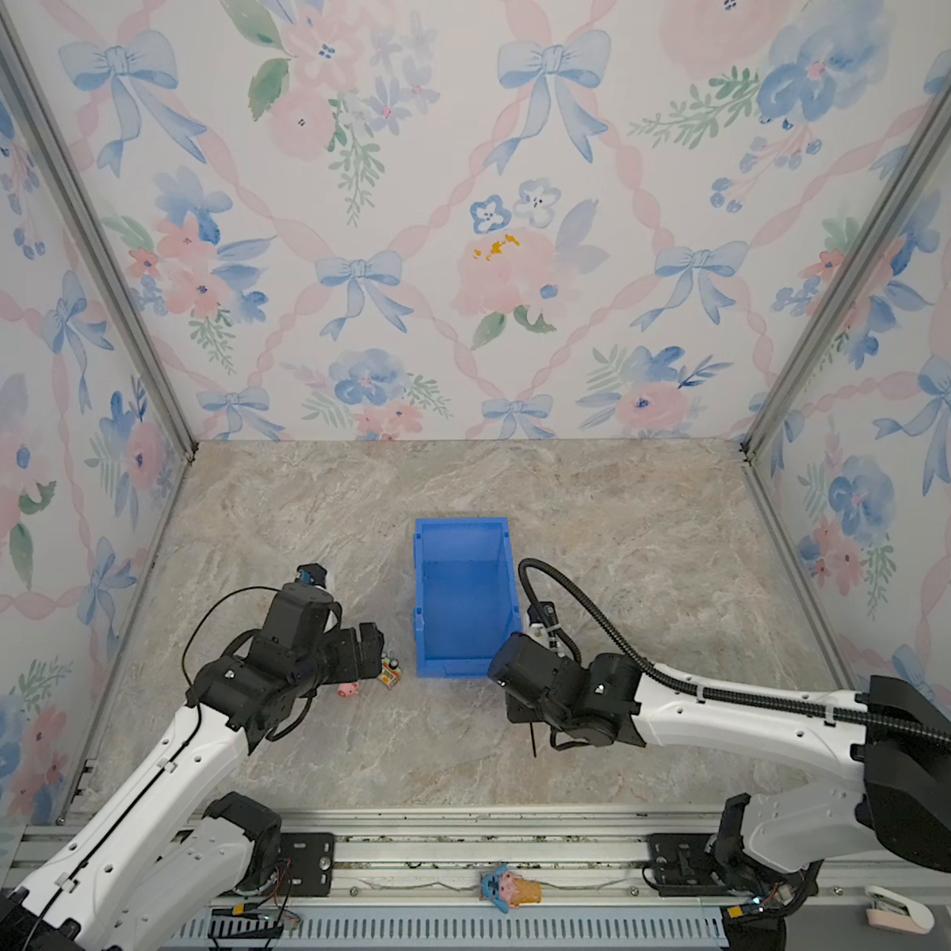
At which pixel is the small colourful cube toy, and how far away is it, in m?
(391, 674), 0.894 m
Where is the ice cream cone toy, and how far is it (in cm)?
(505, 888), 71.3 cm
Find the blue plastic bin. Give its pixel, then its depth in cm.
(464, 570), 103.1 cm
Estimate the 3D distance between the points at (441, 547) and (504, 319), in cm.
42.2
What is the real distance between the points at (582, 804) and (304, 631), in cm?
47.8
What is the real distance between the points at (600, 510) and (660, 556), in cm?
13.9
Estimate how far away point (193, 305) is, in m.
1.015
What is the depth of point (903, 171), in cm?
82.5
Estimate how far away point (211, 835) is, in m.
0.625
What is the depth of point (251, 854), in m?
0.641
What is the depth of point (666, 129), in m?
0.815
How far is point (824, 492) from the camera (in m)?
1.046
